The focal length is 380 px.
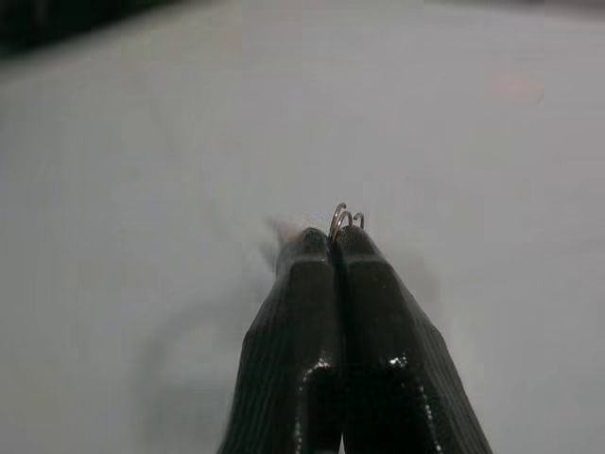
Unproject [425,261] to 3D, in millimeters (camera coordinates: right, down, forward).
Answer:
(47, 15, 145)

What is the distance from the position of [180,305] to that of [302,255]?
6.4 cm

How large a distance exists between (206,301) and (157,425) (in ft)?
0.128

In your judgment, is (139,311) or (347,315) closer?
(347,315)

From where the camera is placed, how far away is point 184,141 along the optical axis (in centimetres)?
20.5

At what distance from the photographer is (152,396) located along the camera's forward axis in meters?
0.105

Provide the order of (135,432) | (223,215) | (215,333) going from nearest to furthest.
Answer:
(135,432)
(215,333)
(223,215)

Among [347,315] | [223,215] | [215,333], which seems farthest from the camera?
[223,215]

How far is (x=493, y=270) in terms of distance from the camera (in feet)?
0.471

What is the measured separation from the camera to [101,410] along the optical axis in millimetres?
101

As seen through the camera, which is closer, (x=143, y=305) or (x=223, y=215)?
(x=143, y=305)

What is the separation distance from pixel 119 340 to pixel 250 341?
0.235 feet

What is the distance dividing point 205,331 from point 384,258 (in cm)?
6.6

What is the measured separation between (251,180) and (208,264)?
0.181 feet

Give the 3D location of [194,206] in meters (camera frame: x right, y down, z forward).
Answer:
(-0.046, -0.007, 0.163)

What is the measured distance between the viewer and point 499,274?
142 mm

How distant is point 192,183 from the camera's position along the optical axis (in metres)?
0.177

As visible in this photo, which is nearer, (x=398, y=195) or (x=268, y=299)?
(x=268, y=299)

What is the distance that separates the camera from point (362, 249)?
84mm

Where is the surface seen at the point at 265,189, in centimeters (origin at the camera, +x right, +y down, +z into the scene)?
(-1.7, -1.5, 17.4)

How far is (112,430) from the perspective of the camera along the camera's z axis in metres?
0.097

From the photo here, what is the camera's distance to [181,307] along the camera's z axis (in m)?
0.125
